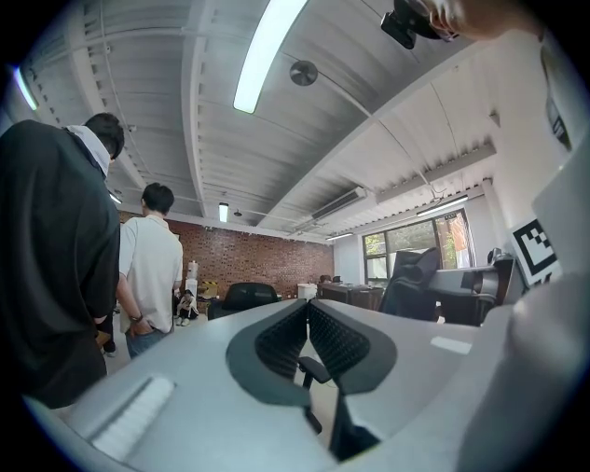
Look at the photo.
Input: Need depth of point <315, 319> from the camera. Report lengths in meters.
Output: 0.098
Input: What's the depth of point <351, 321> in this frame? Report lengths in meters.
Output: 0.070
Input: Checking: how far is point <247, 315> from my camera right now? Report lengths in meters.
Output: 0.079
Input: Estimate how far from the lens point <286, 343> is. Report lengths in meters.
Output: 0.079
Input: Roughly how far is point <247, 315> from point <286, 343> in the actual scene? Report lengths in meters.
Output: 0.031
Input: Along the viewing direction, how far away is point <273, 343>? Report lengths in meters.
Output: 0.070
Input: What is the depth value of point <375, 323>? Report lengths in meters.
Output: 0.065
